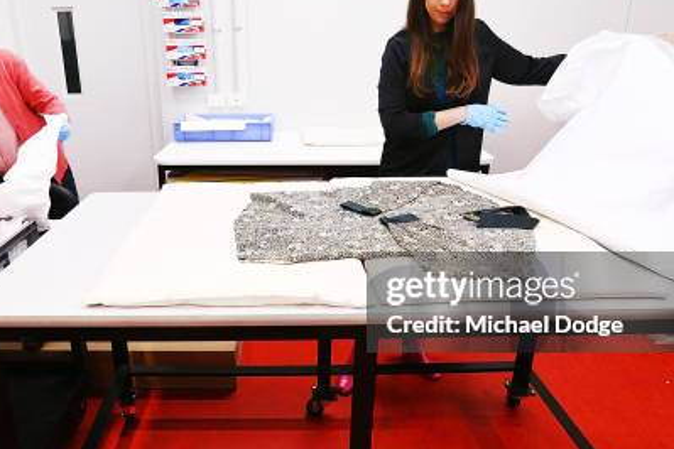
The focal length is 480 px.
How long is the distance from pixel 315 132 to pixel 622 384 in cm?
170

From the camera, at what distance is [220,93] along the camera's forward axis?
8.76 ft

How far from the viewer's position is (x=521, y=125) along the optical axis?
114 inches

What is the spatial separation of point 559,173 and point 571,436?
2.83 feet

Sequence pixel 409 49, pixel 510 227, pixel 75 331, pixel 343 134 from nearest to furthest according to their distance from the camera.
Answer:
pixel 75 331, pixel 510 227, pixel 409 49, pixel 343 134

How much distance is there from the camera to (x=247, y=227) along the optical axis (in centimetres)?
104

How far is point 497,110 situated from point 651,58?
1.54ft

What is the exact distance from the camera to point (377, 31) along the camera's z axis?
104 inches

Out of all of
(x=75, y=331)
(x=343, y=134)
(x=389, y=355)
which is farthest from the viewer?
(x=343, y=134)

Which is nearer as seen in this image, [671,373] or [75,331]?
[75,331]

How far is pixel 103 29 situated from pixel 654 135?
303 cm

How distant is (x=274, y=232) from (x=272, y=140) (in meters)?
1.63

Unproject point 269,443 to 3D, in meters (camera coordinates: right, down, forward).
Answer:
(-0.23, 0.72, 1.63)

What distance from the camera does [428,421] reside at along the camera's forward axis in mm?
1794

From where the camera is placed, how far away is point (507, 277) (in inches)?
35.5

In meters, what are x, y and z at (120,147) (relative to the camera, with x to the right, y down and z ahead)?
(-1.51, -0.54, 3.15)

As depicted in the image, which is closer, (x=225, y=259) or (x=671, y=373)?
(x=225, y=259)

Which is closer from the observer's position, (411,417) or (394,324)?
(394,324)

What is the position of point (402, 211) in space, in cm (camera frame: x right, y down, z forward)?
(15, -3, 115)

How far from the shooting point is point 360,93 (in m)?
2.76

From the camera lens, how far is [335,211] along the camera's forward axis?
115cm

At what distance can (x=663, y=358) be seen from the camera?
2245 millimetres

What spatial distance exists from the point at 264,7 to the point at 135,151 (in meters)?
1.38
